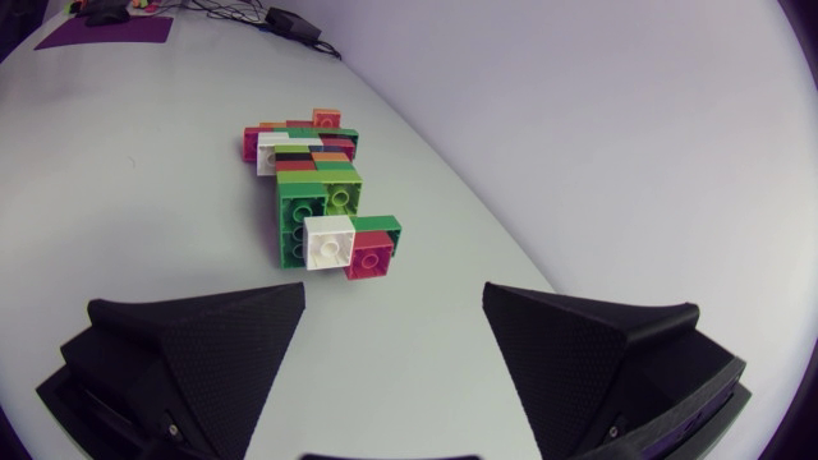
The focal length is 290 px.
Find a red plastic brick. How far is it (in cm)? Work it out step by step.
Pixel: (373, 244)
Endpoints: (368, 231), (368, 277)
Apparent span = 277 - 231 = 46 px
Actual span ≈ 3.6 cm
Distance from the camera = focal length × actual span / apparent span = 290 × 3.6 / 46 = 22.7 cm
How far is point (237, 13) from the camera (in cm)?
69.8
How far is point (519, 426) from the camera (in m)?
0.22
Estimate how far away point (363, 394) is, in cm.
17.9
